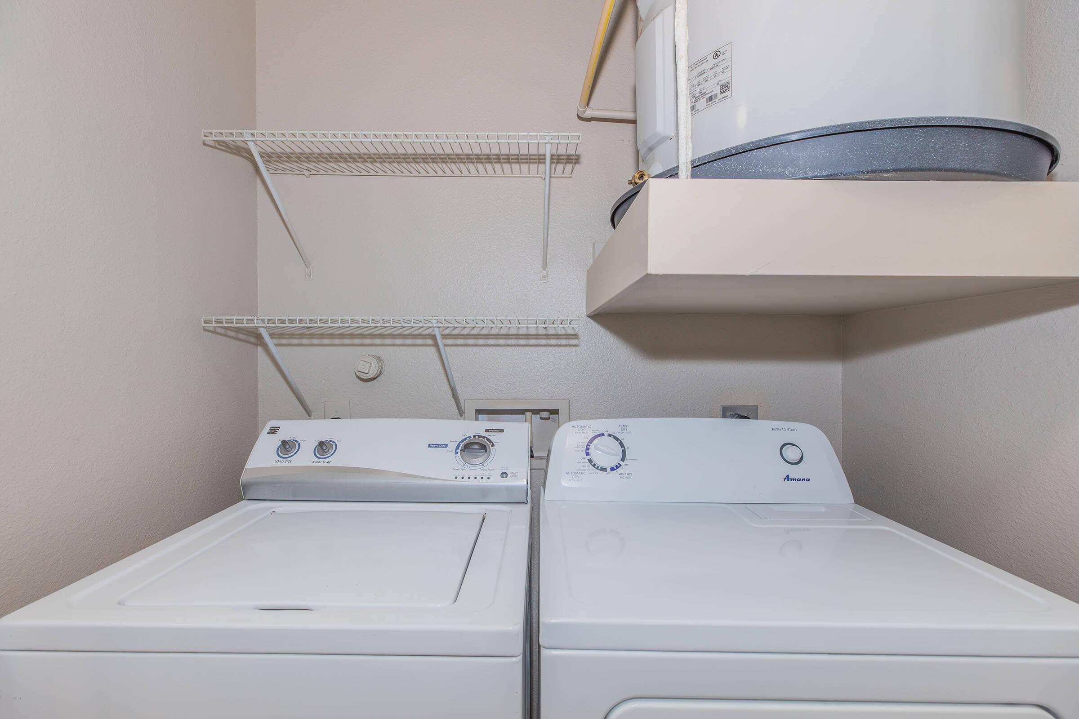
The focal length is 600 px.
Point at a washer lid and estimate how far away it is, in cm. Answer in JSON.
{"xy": [324, 561], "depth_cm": 88.0}
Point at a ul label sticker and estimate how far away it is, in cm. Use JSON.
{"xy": [710, 80], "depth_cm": 95.3}
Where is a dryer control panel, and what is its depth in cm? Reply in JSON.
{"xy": [695, 463], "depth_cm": 117.4}
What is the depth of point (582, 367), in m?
1.522
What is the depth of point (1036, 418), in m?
0.957
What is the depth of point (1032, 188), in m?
0.837
